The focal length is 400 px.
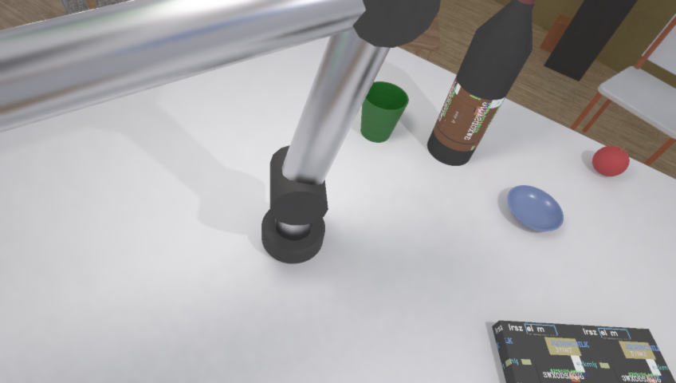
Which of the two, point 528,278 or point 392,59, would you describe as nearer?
point 528,278

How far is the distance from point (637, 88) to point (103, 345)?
2.474 m

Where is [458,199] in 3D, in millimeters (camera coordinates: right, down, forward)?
(213, 13, 700)

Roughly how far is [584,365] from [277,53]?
807 millimetres

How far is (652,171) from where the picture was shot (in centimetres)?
82.8

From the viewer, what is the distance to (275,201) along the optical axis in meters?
0.465

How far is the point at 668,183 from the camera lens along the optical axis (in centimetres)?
81.1

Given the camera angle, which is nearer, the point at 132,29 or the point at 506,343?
the point at 132,29

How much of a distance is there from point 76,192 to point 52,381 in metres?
0.271

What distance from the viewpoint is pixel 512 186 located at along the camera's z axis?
740 millimetres

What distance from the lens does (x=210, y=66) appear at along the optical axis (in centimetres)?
27.3

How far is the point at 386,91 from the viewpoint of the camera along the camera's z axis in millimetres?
749

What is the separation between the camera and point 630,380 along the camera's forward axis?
0.511 m

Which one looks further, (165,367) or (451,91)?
(451,91)

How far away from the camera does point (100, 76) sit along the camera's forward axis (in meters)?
0.240

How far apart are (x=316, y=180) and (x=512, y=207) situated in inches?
15.96

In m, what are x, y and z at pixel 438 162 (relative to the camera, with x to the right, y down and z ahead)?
(0.189, -0.055, 0.752)
